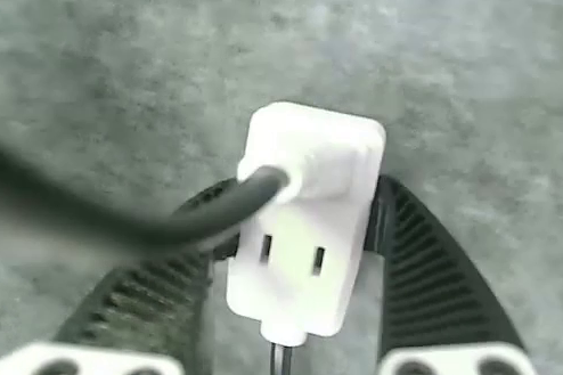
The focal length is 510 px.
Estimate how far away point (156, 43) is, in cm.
13.0
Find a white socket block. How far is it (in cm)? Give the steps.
Pixel: (310, 149)
Edge pixels: (273, 341), (321, 108)
Size in the image = √((321 - 273)² + (341 - 108)²) = 238 px
Physical size ≈ 5.5 cm
Depth = focal length · physical size / size in the image = 510 · 5.5 / 238 = 11.8 cm
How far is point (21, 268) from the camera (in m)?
0.141
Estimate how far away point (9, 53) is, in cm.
13.3
